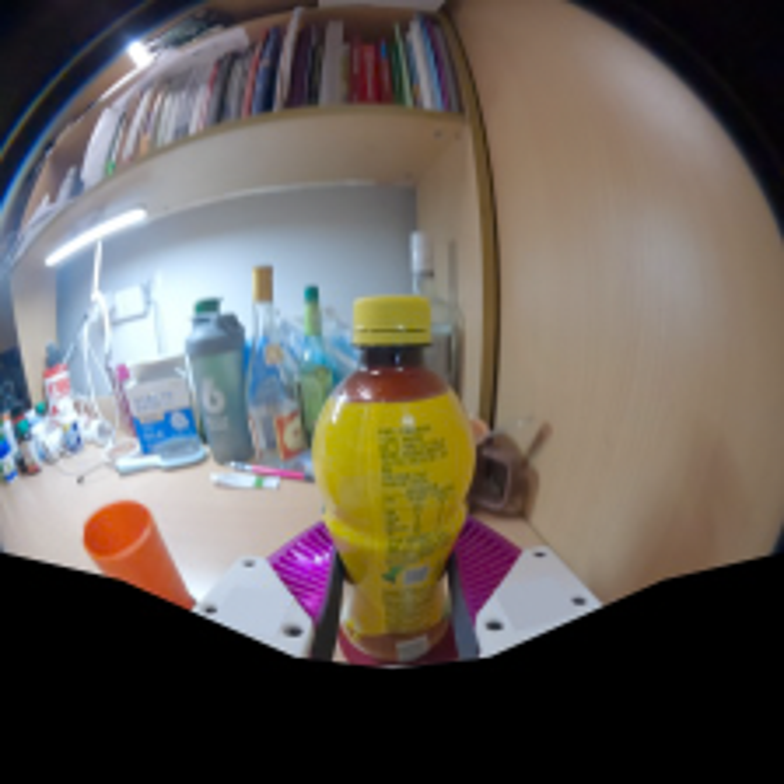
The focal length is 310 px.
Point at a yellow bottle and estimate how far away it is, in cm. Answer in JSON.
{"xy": [393, 446], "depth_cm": 8.1}
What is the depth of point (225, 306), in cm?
60.4
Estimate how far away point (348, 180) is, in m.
0.473
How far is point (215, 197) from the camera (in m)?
0.430
